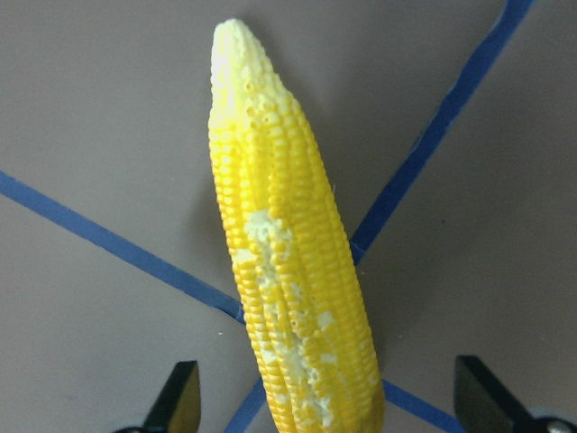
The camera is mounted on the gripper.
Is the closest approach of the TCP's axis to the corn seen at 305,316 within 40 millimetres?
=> yes
